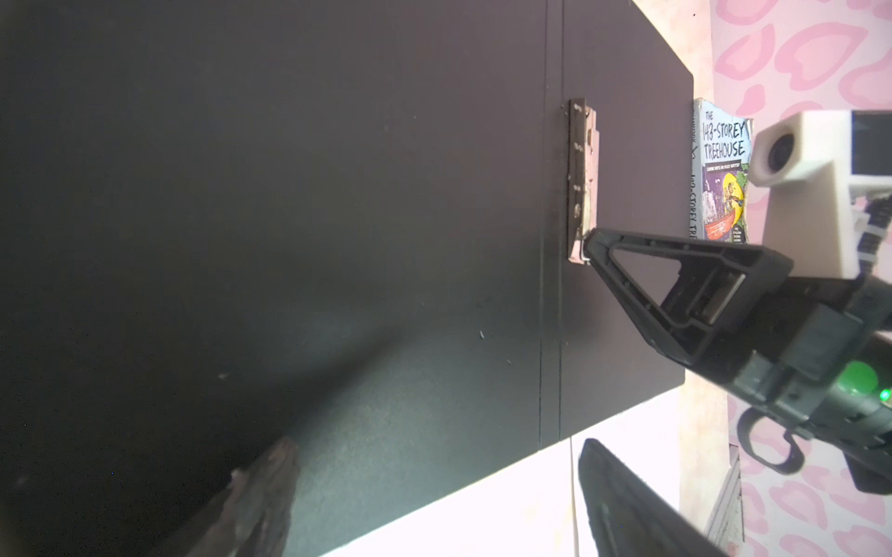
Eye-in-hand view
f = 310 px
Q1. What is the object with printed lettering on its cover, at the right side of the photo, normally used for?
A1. It is a book, normally used for reading.

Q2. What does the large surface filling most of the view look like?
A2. A flat, dark grey or black panel

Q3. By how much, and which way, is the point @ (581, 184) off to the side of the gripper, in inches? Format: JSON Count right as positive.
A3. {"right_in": 3.8}

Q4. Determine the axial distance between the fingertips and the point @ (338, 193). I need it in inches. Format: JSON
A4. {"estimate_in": 1.9}

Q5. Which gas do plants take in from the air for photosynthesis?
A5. Carbon dioxide

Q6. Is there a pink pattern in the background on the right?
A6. Yes, there is.

